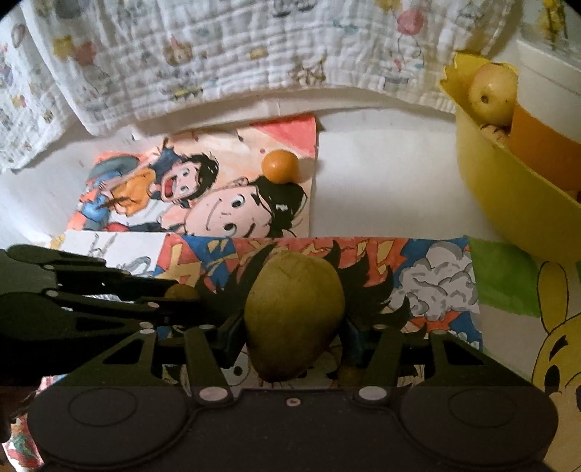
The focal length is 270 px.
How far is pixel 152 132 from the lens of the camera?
0.932ft

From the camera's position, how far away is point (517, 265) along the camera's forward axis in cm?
16.0

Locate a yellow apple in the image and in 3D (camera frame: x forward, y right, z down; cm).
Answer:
(491,96), at (14.5, 15.6, -11.8)

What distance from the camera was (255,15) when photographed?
164mm

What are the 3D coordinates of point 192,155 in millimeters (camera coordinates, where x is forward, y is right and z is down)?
(307, -124, -115)

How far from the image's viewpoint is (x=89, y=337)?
0.274 ft

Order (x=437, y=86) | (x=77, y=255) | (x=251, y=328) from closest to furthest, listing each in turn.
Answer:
(x=251, y=328)
(x=77, y=255)
(x=437, y=86)

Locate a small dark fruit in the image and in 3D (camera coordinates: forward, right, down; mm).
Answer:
[182,293], at (184, -80, 33)

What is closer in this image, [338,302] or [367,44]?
[338,302]

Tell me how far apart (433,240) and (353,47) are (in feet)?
0.56

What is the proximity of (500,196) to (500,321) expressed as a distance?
0.283 ft

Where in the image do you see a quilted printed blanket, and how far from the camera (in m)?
(217,54), 0.198 m

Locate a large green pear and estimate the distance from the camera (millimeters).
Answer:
(294,316), 113 millimeters

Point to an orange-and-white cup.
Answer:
(545, 145)

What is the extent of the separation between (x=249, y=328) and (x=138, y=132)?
298mm

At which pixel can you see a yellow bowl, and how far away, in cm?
(508, 189), 12.3 cm

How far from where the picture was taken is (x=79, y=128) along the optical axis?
0.973 feet

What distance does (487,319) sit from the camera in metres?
0.15

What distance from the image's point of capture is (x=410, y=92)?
207 millimetres

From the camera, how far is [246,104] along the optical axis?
25.5cm

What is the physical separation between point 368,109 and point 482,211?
0.16 metres

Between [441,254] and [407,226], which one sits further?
[407,226]

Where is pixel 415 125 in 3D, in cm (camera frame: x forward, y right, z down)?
(25.0, 13.3, -13.2)
